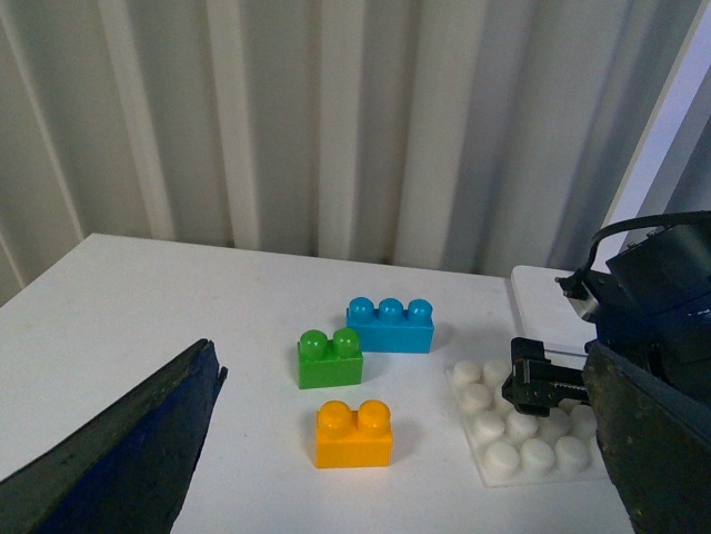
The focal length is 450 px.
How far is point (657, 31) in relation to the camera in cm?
53.7

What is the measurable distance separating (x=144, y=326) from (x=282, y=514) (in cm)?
29.0

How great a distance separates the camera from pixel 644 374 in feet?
0.278

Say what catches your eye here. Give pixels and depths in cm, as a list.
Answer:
- ribbed wall (333, 111): 59.7 cm

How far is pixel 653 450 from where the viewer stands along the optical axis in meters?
0.077

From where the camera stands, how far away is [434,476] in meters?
0.382

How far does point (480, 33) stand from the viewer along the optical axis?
1.695 feet

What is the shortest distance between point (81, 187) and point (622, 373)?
32.99 inches

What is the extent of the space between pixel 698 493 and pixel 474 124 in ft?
1.926

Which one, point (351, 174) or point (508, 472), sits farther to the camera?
point (351, 174)

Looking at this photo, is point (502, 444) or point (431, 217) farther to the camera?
point (431, 217)

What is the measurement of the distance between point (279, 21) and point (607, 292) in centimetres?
49.9

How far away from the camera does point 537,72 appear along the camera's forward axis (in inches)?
22.07

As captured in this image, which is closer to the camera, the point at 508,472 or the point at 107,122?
the point at 508,472

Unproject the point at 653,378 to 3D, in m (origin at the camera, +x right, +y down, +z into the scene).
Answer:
(0.057, 0.020, 0.083)

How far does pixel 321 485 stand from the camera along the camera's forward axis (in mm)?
370

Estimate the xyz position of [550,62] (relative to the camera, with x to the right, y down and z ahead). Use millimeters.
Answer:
(244, -262, 546)

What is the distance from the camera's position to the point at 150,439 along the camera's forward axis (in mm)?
73
